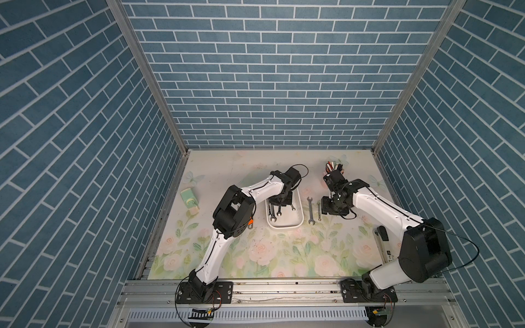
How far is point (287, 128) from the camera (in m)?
1.142
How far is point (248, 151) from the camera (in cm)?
124.2
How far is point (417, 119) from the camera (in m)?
0.923
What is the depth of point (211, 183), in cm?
107.3
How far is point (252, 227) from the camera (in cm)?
91.5
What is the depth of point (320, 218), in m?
0.946
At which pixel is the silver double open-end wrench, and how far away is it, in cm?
(311, 220), 93.6 cm
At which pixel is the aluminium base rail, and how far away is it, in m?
(285, 293), 0.761 m
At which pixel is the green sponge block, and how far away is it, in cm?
(189, 198), 93.0 cm
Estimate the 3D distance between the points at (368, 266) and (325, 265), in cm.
17.8
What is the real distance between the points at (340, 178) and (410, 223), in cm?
27.2
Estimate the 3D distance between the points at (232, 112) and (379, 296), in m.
1.011
